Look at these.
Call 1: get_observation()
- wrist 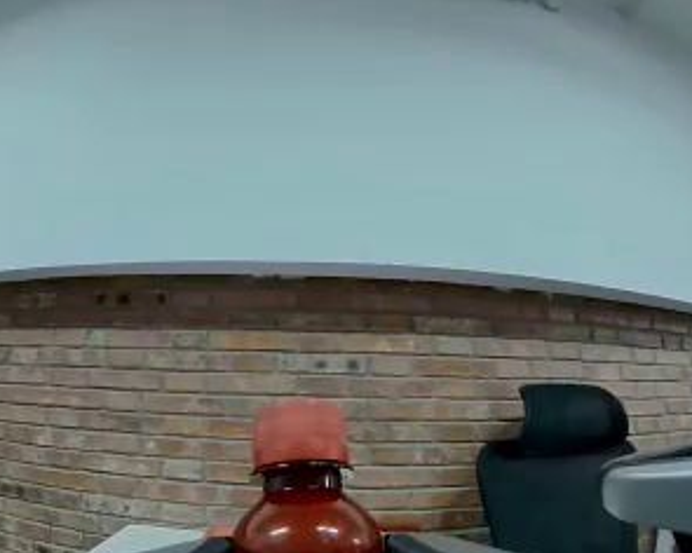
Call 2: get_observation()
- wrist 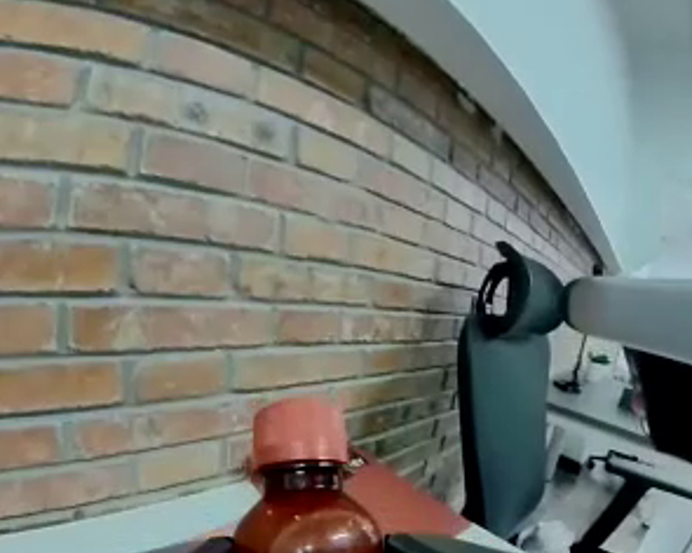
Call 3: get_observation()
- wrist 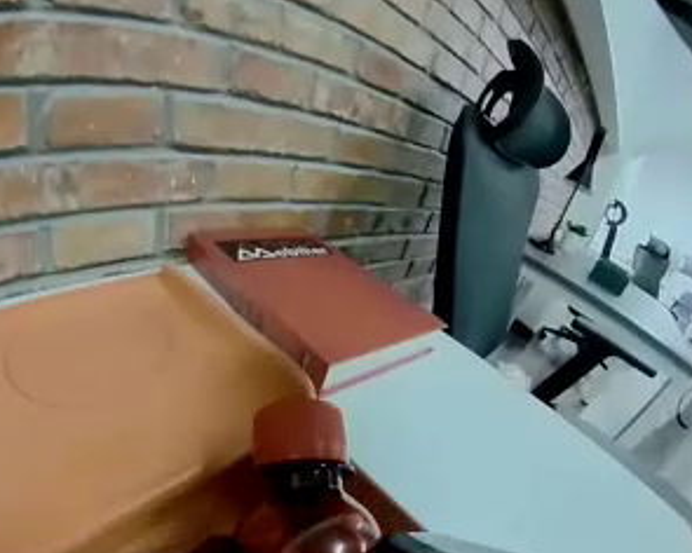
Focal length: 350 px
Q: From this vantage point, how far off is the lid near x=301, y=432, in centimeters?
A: Roughly 9.0 cm from the viewpoint.
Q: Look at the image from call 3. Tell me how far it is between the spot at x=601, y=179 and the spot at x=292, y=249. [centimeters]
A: roughly 240.4 cm
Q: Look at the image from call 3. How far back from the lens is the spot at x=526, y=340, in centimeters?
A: Roughly 237.7 cm from the viewpoint.
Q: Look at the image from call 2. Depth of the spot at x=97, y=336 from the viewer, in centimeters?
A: Close to 28.6 cm.
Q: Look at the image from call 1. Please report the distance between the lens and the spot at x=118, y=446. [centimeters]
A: About 72.4 cm from the camera.
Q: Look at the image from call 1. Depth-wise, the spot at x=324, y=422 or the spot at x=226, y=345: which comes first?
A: That would be the spot at x=324, y=422.
